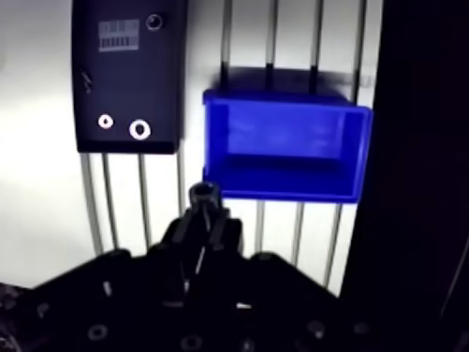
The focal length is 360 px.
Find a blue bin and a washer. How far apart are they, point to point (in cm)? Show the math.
Blue bin: at (287, 139), depth ≈ 41.8 cm
Washer: at (139, 123), depth ≈ 39.2 cm
Gap in the image plane ≈ 17.2 cm
Depth gap = 41.8 - 39.2 = 2.6 cm
Total distance = √(gap in the image plane² + depth gap²) = √(17.2² + 2.6²) = 17.4 cm
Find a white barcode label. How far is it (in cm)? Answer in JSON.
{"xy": [117, 31], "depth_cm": 35.1}
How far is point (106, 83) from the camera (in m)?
0.374
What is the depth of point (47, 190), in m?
0.415
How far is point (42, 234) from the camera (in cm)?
43.9
